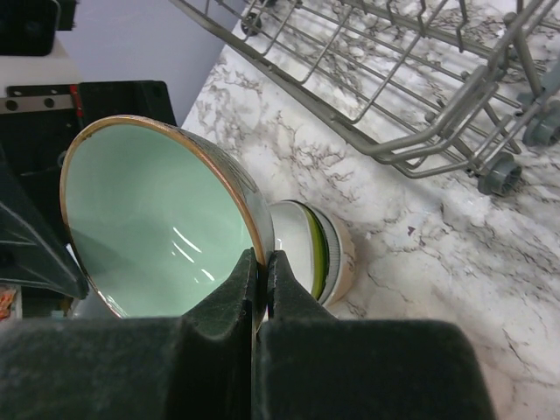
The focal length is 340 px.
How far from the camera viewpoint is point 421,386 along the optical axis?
0.096 ft

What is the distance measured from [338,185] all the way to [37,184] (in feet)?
0.947

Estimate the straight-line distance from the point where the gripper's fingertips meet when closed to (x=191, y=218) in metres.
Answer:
0.061

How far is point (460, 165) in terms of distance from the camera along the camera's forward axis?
0.237 metres

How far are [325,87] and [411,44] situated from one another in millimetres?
118

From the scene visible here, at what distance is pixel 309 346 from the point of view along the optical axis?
0.032 m

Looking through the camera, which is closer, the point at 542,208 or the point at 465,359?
the point at 465,359

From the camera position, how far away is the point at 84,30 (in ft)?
1.841

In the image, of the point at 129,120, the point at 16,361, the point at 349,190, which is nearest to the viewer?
the point at 16,361

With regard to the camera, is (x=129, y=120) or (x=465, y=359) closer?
(x=465, y=359)

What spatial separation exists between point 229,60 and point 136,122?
54.8cm

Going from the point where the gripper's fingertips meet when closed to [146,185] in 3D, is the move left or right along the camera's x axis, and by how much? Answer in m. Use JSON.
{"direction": "left", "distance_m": 0.066}

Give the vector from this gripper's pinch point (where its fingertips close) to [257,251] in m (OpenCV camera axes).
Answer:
(-0.003, -0.005, -0.023)

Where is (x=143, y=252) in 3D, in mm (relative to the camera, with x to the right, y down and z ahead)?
(-79, 23, 193)

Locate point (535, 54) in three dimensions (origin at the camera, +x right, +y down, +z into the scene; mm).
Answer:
(214, -134, 287)

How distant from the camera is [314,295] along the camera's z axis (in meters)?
0.288

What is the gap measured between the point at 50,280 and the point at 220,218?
9.1 centimetres

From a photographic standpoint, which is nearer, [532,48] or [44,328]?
[44,328]

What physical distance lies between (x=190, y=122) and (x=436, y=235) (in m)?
0.528

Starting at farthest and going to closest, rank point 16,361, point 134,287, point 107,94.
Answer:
point 107,94 → point 134,287 → point 16,361

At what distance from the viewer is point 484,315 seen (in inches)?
10.78

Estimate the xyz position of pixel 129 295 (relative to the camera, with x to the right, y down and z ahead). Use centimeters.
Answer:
(-8.4, 4.6, 18.8)

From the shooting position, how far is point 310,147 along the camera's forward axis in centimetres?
44.3

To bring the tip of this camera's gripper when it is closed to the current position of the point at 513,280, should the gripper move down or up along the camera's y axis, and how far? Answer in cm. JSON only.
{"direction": "down", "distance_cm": 3.4}

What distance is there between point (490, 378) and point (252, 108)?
1.509ft

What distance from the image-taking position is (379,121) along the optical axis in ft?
1.245

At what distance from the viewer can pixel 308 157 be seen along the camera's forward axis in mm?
441
